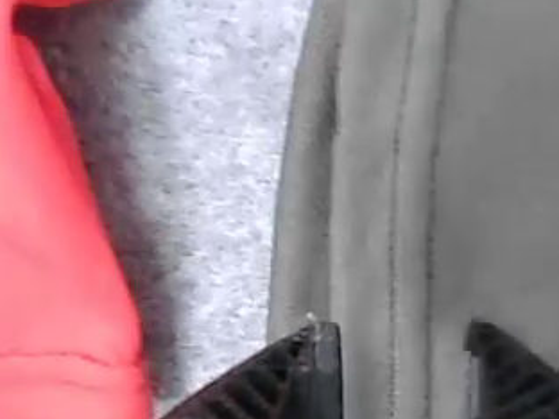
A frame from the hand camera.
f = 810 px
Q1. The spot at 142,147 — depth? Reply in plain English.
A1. From the viewpoint of this photo, the spot at 142,147 is 15.5 cm away.

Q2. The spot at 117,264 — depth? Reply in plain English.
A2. From the viewpoint of this photo, the spot at 117,264 is 15.2 cm away.

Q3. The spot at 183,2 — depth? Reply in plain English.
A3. From the viewpoint of this photo, the spot at 183,2 is 14.7 cm away.

